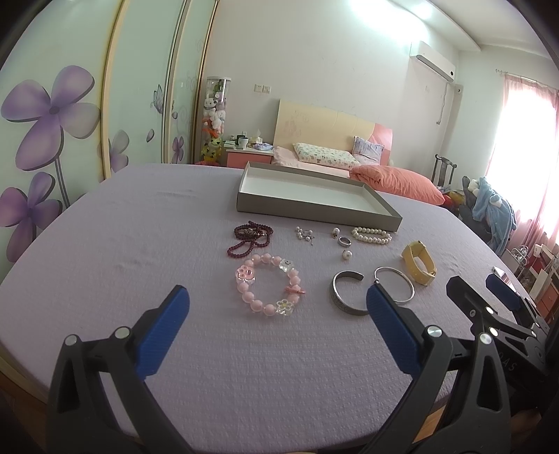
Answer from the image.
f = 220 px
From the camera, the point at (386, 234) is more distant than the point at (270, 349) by 21.2 cm.
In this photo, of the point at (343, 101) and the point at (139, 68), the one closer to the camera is the point at (139, 68).
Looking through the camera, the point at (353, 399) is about 12.9 cm away.
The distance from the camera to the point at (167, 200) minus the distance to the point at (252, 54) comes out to -137.1 cm.
